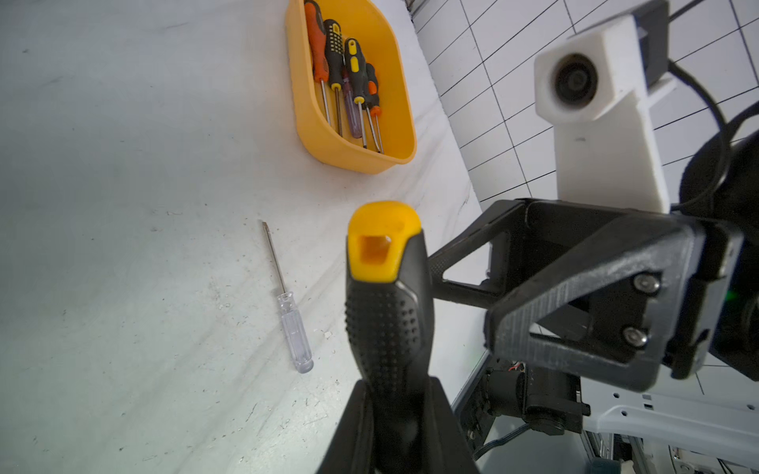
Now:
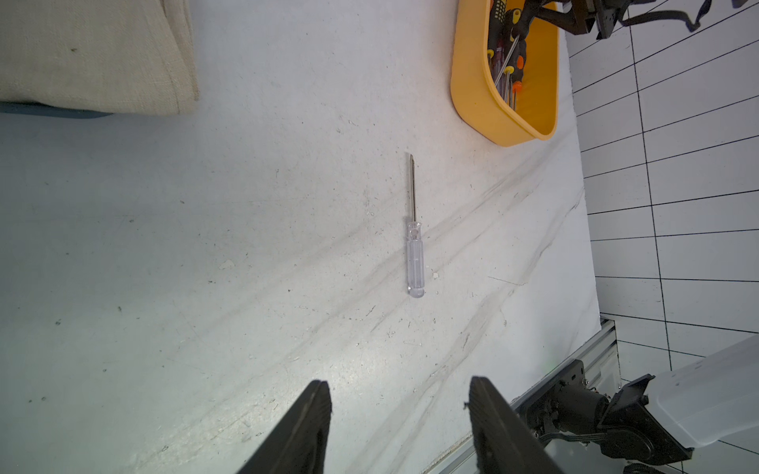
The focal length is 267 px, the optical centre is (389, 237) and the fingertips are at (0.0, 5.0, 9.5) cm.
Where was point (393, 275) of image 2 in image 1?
[273, 359]
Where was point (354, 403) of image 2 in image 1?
out of view
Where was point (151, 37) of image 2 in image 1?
out of view
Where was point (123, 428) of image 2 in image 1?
out of view
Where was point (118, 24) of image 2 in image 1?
out of view
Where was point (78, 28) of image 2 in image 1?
out of view
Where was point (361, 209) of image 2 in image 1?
[211, 306]
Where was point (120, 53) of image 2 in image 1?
out of view
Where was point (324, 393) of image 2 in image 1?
out of view
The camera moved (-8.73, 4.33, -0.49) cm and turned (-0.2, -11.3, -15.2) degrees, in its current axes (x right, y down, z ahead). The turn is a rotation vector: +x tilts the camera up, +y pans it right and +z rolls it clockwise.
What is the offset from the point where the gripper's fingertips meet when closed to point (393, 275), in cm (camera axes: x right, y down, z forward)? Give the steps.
Match in image 1: (273, 359)
Lens distortion: small
With the camera's turn undone = (273, 359) rotated by (0.2, 11.3, 15.2) degrees = (306, 324)
Parallax in x = 306 - 393 = -87 px
Pixels from centre = 306 - 389 = -83 px
Depth = (focal length * move right - pixels from centre * move ahead) / parallax = (267 * (-8.73) - (-83) * (-0.49)) / (-87) = (-2330.91 - 40.67) / (-87) = -2371.58 / (-87) = 27.3 cm
Right of the camera ~ 0.4 cm
Down from the camera ~ 3.6 cm
From the fingertips = (right, down, depth) - fingertips = (0.4, 3.6, 27.3) - (0.0, 5.0, 9.5) = (0.4, -1.4, 17.8) cm
Would the fingertips close on that exact spot? no
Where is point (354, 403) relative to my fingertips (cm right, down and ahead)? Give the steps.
Match in image 1: out of view, so can't triangulate
Depth ~ 24.1 cm
Right of the camera ~ -3.3 cm
Down from the camera ~ 14.1 cm
From the fingertips = (right, down, depth) - fingertips = (-3.3, 14.1, 24.1) - (0.0, 5.0, 9.5) = (-3.3, 9.1, 14.6) cm
Would the fingertips close on that exact spot? no
